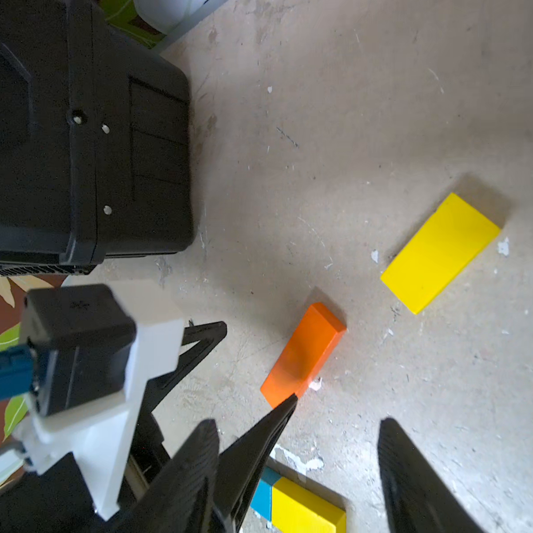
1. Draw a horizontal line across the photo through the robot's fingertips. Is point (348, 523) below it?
yes
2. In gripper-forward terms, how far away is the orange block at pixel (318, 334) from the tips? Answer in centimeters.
11.0 centimeters
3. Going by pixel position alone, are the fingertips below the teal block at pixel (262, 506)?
no
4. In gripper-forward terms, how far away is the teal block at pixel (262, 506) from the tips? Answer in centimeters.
7.8 centimeters
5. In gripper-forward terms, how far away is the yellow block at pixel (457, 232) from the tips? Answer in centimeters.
8.8 centimeters
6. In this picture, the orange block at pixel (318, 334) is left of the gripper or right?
right
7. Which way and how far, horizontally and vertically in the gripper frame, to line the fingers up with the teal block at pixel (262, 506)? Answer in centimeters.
2.8 centimeters to the left; 19.3 centimeters down
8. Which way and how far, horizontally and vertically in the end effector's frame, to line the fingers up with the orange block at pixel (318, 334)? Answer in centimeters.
1.6 centimeters to the right; 4.9 centimeters down
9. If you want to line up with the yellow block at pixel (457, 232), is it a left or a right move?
right
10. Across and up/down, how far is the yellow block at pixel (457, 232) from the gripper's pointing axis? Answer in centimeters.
8.6 centimeters to the right; 3.1 centimeters up
